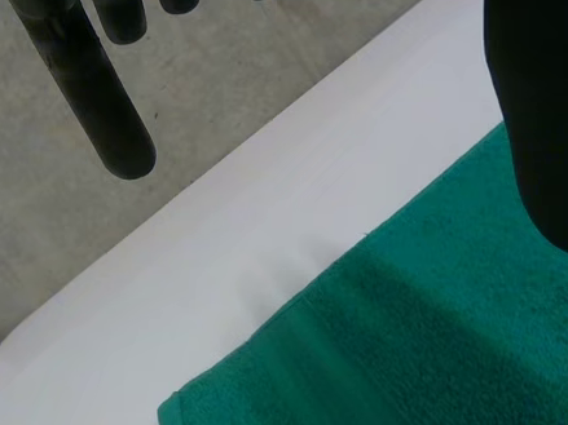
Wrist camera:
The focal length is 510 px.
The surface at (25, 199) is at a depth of 24.6in.
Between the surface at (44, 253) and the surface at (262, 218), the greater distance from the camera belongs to the surface at (44, 253).
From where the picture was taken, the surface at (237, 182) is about 22.3in away.
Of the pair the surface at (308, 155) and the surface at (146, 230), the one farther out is the surface at (146, 230).
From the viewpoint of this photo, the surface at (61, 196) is 25.1in away.
